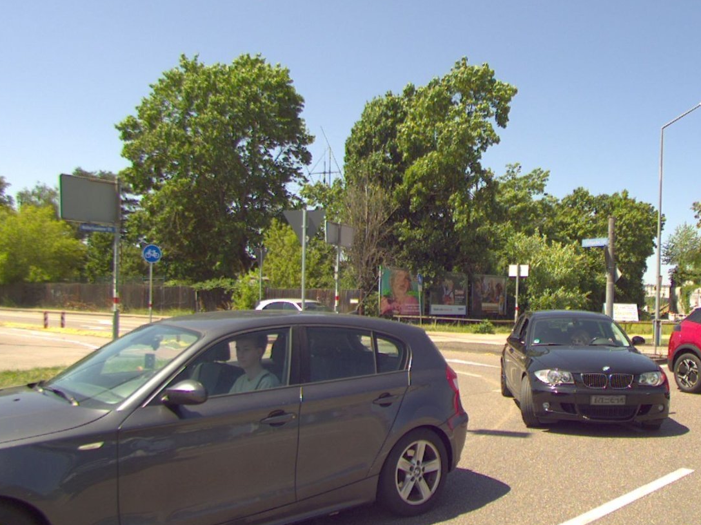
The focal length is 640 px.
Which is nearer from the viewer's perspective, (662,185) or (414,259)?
(662,185)

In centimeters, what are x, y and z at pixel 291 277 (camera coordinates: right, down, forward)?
(-352, 90, 3963)

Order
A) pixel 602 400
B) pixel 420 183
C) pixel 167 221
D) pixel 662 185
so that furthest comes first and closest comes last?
pixel 167 221 > pixel 420 183 > pixel 662 185 > pixel 602 400

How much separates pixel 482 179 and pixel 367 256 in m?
8.24

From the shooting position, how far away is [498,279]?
43.6m

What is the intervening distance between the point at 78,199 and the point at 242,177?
40.1 m

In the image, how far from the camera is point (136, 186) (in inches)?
2146

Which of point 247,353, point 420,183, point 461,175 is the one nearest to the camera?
point 247,353

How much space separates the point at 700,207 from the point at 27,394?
3268 cm

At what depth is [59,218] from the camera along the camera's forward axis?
1643 cm

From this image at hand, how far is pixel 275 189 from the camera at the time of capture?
191 feet

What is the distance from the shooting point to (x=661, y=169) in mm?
28084

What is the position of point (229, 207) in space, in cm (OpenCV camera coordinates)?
(-939, -412, 5239)

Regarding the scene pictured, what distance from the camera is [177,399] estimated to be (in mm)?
4841

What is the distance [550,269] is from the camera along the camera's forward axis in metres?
44.2

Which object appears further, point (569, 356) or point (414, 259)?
point (414, 259)

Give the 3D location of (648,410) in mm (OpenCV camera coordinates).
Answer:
(3486, 1660, 7105)

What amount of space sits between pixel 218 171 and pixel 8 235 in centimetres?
1854

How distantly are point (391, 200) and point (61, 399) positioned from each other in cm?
3555

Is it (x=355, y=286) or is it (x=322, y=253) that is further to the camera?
(x=322, y=253)

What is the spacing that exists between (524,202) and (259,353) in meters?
56.1

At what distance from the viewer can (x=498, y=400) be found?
974 cm

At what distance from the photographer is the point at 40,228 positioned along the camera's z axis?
58.2 m
